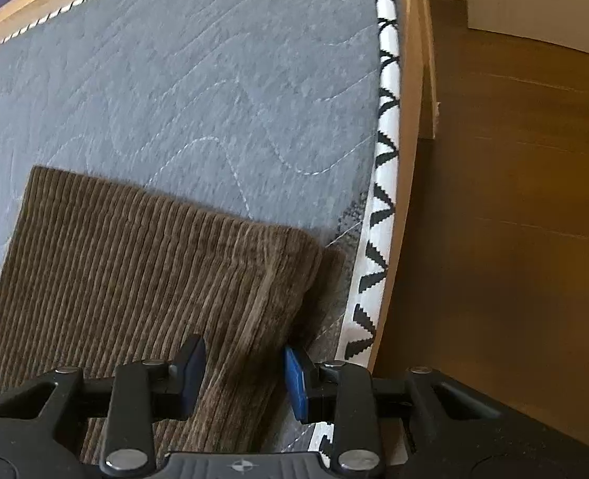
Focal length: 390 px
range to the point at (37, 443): 2 in
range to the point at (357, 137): 8 in
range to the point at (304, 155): 8 in
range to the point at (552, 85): 23 in
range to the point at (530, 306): 20 in
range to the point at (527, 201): 21 in
